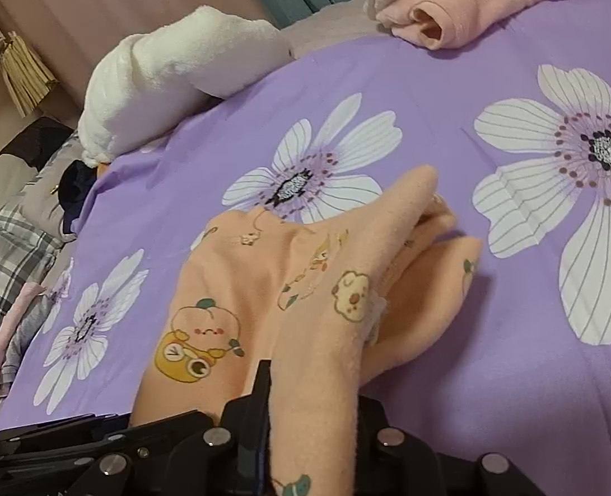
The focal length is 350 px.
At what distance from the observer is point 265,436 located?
0.076 meters

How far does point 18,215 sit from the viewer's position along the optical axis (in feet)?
2.792

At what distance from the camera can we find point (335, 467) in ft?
0.207

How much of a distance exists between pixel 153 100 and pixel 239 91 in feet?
0.474

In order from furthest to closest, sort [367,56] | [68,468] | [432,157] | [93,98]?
[93,98] → [367,56] → [432,157] → [68,468]

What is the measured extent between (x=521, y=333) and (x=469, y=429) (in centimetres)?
5.1

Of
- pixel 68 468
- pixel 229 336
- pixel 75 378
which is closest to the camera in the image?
pixel 68 468

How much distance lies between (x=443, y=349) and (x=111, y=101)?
0.577 m

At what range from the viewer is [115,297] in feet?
1.308

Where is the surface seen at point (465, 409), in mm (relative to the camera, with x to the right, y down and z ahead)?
(69, 67, 124)

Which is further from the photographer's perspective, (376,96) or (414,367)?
(376,96)

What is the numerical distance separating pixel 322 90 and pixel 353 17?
1.389ft

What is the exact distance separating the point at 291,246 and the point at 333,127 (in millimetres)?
206

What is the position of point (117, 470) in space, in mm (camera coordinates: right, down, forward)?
(-44, 50, 58)

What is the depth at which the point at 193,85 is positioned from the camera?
1.563ft

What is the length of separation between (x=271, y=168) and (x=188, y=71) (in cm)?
20.5

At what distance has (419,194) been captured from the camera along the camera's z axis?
124mm

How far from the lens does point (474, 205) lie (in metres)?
0.200

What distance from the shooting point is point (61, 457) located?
8.8 cm

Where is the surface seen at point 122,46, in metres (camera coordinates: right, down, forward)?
(-0.307, -0.354, 0.453)

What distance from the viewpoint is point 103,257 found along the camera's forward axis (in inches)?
20.50

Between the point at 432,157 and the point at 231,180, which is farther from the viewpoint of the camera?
the point at 231,180

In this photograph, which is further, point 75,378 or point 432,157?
point 75,378
